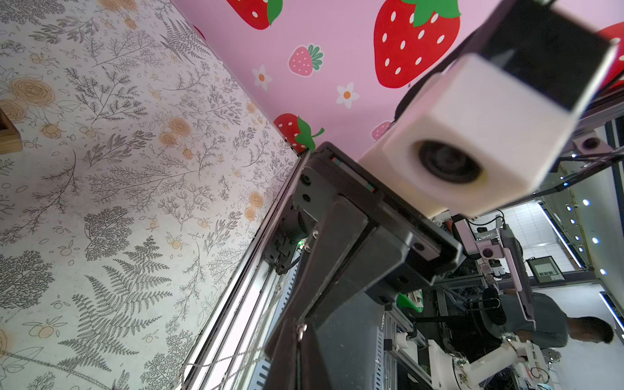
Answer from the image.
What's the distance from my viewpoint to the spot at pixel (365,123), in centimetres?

64.0 cm from the camera.

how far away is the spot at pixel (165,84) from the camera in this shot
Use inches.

It's roughly 17.2 in from the lens.

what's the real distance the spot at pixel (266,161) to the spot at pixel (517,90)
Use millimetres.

About 545 mm, straight-line.

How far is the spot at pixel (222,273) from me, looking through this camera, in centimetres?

Estimated at 39.0 cm.

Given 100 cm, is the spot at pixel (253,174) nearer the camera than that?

Yes

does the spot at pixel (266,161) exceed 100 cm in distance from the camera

No

